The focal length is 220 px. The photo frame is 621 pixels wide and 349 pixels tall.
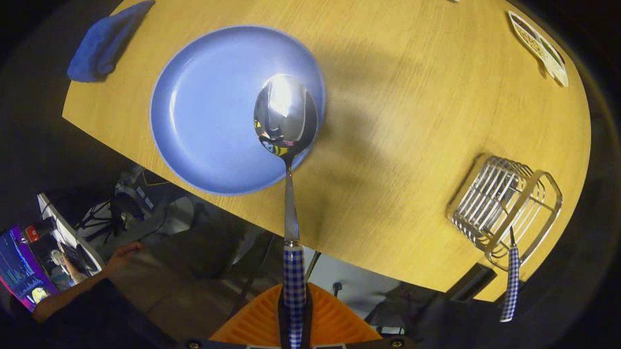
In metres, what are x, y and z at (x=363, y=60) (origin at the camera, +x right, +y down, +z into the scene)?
(0.055, -0.134, 0.194)

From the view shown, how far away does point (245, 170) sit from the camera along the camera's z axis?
229 millimetres

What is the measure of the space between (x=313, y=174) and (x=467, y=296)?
320 millimetres

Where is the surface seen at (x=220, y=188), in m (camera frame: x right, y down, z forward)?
(-0.096, 0.016, 0.226)

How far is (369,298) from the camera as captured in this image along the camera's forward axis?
1121mm

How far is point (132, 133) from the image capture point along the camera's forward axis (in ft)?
0.799

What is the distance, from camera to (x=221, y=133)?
225 mm

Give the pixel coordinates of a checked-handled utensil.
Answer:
(512, 282)

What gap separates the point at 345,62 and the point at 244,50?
0.339 ft

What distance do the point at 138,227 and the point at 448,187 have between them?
136.6cm

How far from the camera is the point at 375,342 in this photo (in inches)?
2.27

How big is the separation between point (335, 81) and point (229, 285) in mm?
389

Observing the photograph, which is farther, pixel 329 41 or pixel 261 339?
pixel 329 41

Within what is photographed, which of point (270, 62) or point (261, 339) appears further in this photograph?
point (270, 62)

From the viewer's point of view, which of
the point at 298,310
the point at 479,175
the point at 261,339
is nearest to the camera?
the point at 261,339

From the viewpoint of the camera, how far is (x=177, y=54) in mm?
179

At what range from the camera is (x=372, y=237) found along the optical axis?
239 millimetres

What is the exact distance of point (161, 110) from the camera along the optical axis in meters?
0.215
